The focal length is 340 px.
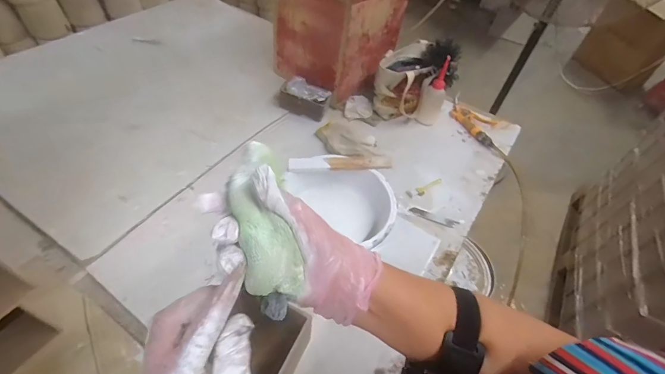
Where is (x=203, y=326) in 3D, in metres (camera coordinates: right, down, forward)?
(-0.084, 0.090, 0.220)

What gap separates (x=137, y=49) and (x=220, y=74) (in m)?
0.288

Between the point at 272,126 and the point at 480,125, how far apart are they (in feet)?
1.897

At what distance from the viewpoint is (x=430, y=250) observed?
0.658 metres

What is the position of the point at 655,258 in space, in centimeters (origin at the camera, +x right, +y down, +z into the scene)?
(84.8, 18.8, 89.0)

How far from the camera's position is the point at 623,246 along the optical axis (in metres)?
1.026

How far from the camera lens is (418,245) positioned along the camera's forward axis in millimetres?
670

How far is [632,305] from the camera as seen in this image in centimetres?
89.6

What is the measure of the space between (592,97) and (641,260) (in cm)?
166.9

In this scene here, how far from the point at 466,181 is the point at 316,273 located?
0.634m

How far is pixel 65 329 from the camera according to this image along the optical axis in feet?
1.689

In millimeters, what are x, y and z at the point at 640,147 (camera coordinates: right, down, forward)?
(1075, -138, 1185)

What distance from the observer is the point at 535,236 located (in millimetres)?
1603

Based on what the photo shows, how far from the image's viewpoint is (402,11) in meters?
0.907

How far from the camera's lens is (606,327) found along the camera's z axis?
3.106 feet

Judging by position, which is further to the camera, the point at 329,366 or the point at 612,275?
the point at 612,275

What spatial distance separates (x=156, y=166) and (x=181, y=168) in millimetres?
56

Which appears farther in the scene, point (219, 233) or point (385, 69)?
point (385, 69)

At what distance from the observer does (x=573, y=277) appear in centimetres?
122.4

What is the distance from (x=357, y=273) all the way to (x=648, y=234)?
1.104 meters

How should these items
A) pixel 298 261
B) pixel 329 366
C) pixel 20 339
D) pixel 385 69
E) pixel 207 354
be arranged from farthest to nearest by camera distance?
pixel 385 69 > pixel 20 339 > pixel 329 366 > pixel 298 261 > pixel 207 354

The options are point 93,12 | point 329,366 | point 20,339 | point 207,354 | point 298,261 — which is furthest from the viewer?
point 93,12

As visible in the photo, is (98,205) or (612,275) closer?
(98,205)
